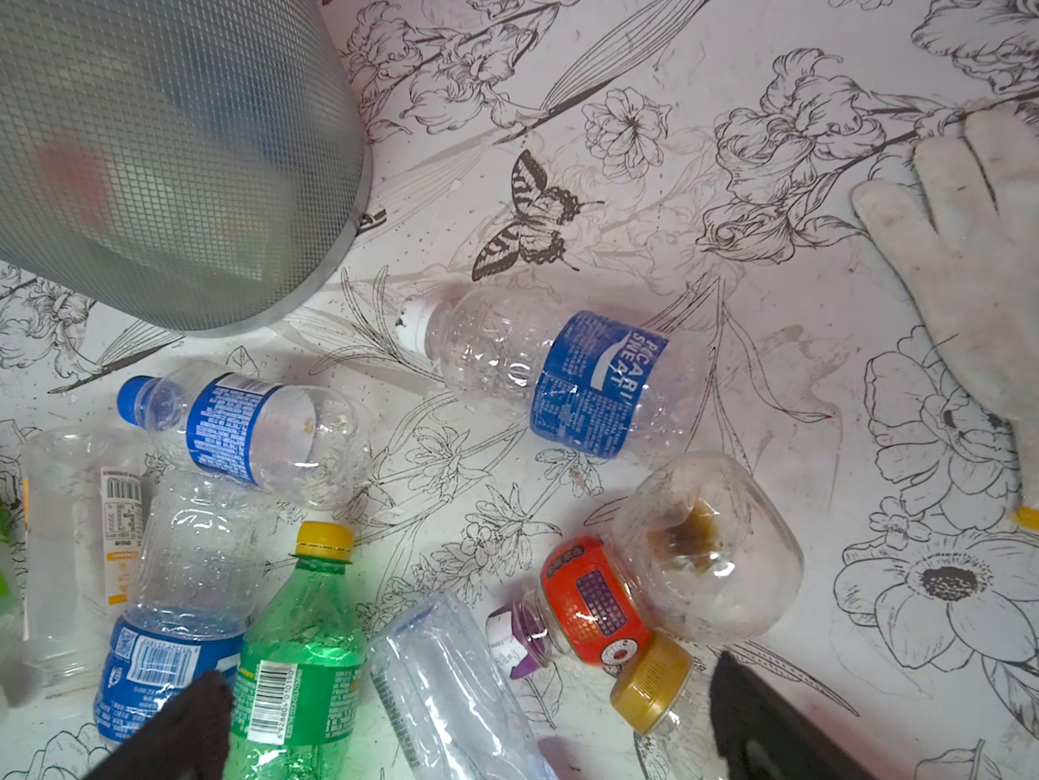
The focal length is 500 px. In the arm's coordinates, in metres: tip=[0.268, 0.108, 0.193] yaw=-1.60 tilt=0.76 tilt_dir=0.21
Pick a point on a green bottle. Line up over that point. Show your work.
Green bottle: at (298, 674)
Going straight down, the gripper lands at: (542, 619)
Offset right in the picture ≈ -0.110 m
Offset up in the picture ≈ -0.023 m
Picture right, in the arm's axes = (cos(yaw), sin(yaw)) = (cos(-1.60), sin(-1.60)) = (-0.029, -1.000)
Picture up, in the arm's axes = (-sin(yaw), cos(yaw)) = (1.000, -0.029)
Move = offset right · picture right + offset up · picture up = -0.110 · (-0.029, -1.000) + (-0.023) · (1.000, -0.029) = (-0.020, 0.111) m
Target = tip + move = (0.268, 0.108) + (-0.020, 0.111) = (0.248, 0.219) m
Distance to move = √((-0.020)² + 0.111²) = 0.113 m
Lined up already (within 0.02 m)? 0.113 ≥ 0.02, so no
